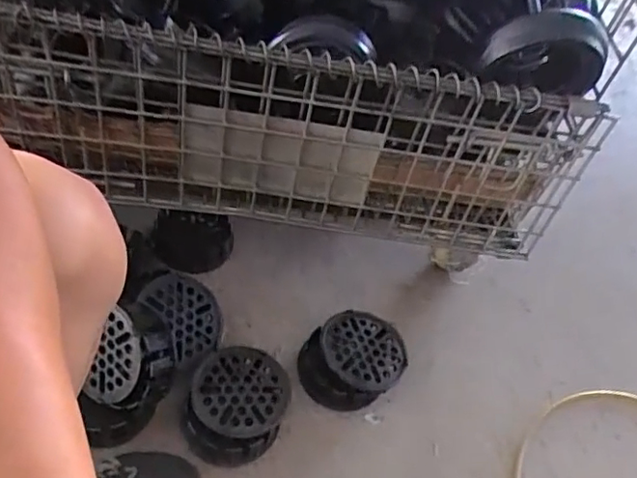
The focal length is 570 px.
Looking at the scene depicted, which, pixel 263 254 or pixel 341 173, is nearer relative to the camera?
pixel 341 173

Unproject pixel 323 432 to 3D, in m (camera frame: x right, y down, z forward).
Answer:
(0.007, 0.266, 0.777)

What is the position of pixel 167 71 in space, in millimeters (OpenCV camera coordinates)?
(-173, -190, 663)

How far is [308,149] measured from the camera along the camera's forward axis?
71.2 centimetres

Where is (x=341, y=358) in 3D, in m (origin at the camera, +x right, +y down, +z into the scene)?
(0.032, 0.170, 0.805)

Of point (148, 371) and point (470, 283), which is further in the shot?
point (470, 283)

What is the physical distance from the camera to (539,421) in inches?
33.01

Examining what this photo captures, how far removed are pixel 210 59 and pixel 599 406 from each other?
0.753 m

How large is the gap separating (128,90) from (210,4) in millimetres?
204

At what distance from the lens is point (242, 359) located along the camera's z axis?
0.785 m

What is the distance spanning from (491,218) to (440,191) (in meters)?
0.100

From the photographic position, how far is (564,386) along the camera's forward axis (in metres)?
0.894

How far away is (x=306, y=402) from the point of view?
2.706ft

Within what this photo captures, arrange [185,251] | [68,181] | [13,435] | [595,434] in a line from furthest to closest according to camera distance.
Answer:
1. [185,251]
2. [595,434]
3. [68,181]
4. [13,435]

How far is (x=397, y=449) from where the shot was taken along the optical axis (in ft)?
2.569

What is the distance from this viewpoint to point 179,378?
739 millimetres

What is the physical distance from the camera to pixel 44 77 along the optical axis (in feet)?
2.136

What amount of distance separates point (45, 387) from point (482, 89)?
56.4 centimetres

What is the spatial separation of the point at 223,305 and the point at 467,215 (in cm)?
38.8

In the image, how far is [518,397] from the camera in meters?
0.863

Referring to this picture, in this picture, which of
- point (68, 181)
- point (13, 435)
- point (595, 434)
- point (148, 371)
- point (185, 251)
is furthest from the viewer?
point (185, 251)

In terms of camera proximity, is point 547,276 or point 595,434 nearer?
point 595,434

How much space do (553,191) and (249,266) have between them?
477 millimetres
